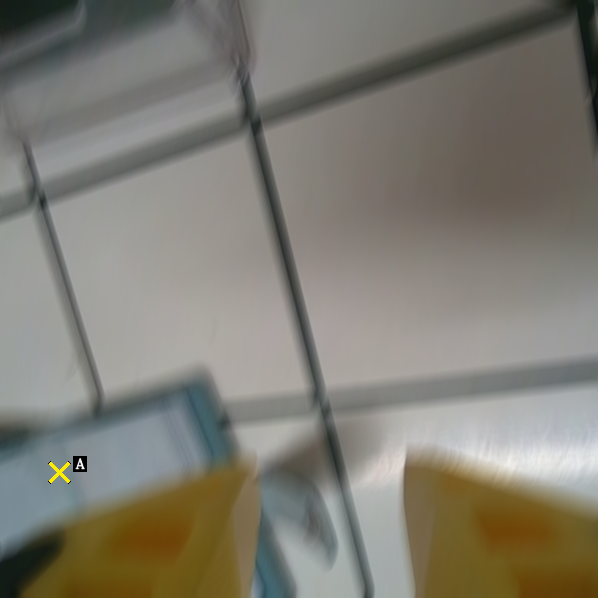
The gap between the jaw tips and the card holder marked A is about 6.6 inches.
